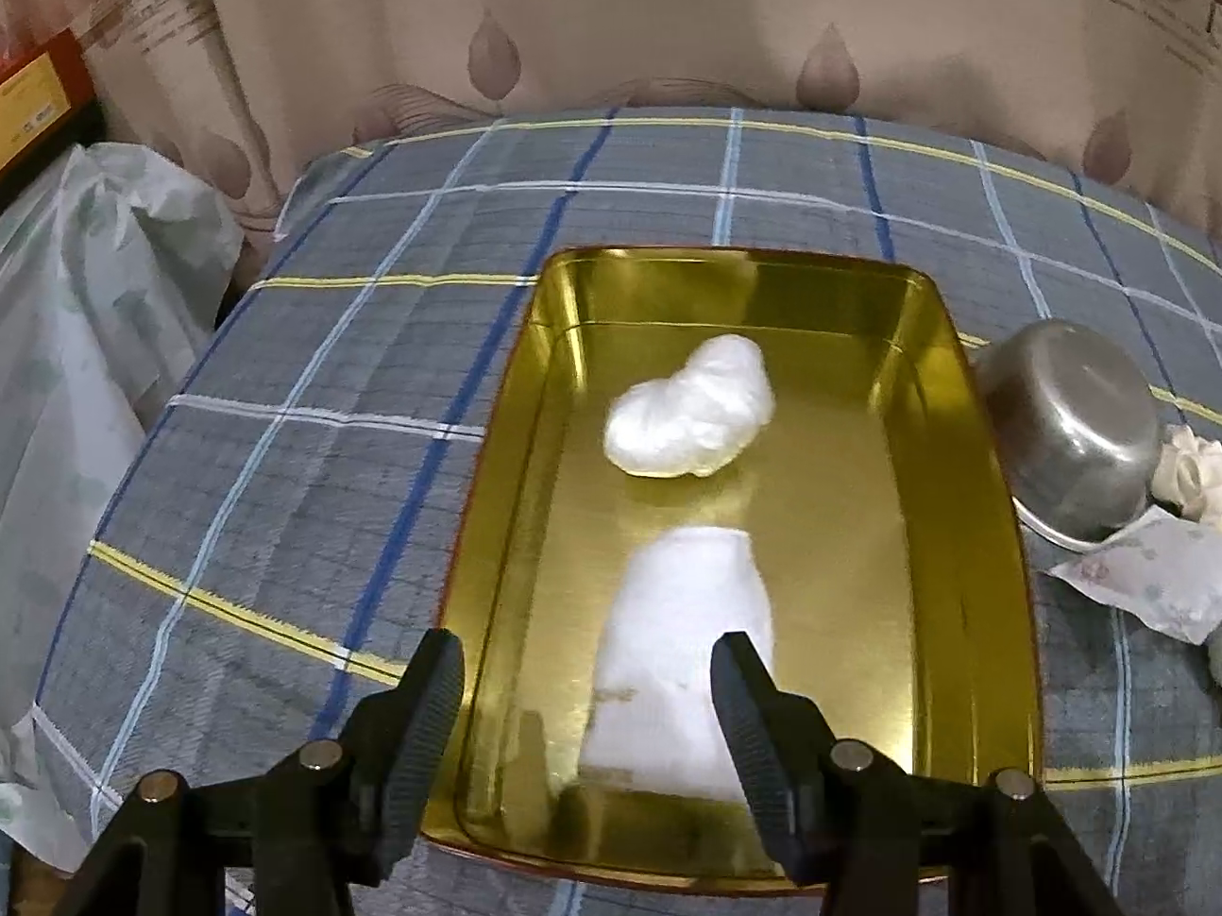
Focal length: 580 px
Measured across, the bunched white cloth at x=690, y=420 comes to 4 cm.
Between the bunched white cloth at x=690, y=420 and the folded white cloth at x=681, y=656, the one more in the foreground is the folded white cloth.
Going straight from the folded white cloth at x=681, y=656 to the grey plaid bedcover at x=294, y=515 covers 19 cm.
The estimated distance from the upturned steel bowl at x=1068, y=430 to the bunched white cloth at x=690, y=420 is 16 cm.
